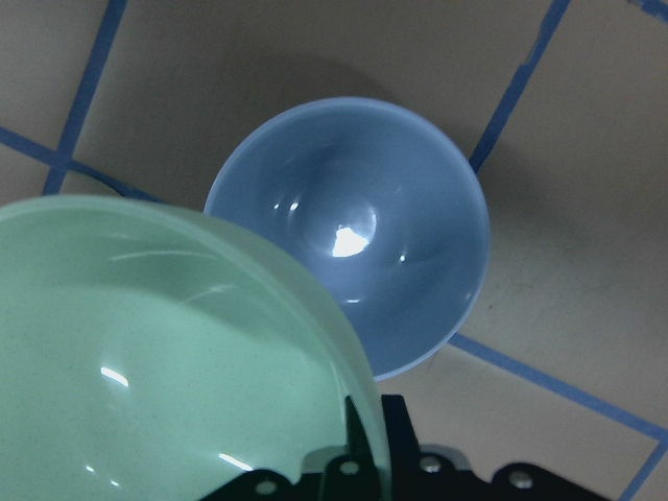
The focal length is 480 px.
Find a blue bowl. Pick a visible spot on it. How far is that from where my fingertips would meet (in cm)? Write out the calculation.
Where the fingertips would meet: pixel (374, 426), depth ≈ 16.0 cm
Blue bowl: pixel (349, 182), depth ≈ 30.3 cm
Forward = object depth − fingertip depth = 30.3 − 16.0 = 14.3 cm
Right of the fingertips ≈ -0.5 cm
Down from the fingertips ≈ -10.1 cm
Total distance = √(forward² + right² + down²) = √(14.3² + (-0.5)² + (-10.1)²) = 17.5 cm
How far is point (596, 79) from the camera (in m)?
0.305
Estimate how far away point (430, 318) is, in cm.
27.7
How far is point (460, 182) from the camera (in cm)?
25.3
